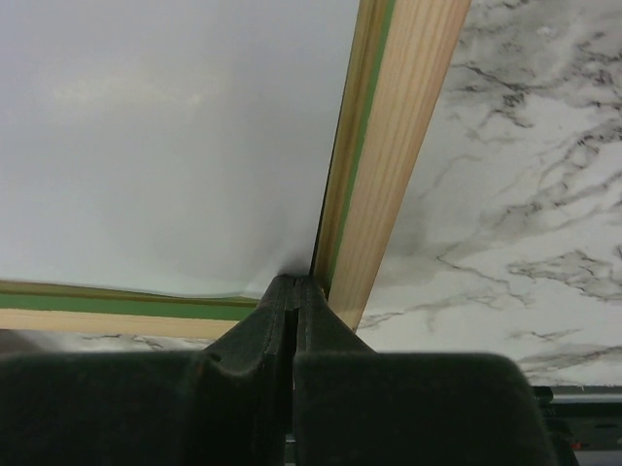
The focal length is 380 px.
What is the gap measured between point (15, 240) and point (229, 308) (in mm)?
81

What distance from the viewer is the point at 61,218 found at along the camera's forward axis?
129 millimetres

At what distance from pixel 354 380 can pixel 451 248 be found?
5.06 inches

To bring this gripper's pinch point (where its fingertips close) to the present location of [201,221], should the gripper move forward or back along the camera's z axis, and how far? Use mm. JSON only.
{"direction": "back", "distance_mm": 19}

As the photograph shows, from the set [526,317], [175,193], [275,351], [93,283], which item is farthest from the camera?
[526,317]

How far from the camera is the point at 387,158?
0.107 meters

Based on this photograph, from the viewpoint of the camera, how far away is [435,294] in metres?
0.170

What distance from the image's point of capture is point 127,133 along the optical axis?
109mm

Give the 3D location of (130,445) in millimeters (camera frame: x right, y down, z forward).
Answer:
(-14, 16, 29)

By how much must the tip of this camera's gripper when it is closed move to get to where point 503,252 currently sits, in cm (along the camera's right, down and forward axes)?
(8.2, -1.3, 0.3)

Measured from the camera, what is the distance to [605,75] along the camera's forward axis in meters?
0.103

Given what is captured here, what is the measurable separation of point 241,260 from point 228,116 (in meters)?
0.056

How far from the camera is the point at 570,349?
0.208 meters

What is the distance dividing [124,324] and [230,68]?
4.49 inches

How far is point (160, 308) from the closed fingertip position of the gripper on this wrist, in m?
0.057

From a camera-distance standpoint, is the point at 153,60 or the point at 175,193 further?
the point at 175,193

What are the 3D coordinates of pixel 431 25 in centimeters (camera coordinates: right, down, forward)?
(2.7, -4.8, 8.7)

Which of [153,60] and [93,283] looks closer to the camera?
[153,60]

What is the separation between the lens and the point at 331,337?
0.280 feet

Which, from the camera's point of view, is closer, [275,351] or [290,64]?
[275,351]

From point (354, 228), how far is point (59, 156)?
93 millimetres

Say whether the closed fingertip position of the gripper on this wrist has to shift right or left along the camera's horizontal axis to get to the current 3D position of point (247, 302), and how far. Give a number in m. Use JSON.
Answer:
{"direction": "left", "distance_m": 0.021}

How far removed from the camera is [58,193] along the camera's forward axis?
0.123m

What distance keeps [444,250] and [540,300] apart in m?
0.063

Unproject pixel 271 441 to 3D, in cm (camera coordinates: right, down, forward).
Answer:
(-0.7, 3.5, 6.4)

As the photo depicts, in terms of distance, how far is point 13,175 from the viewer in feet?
0.387

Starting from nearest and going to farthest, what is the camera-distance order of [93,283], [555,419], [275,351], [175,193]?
[275,351] < [175,193] < [93,283] < [555,419]
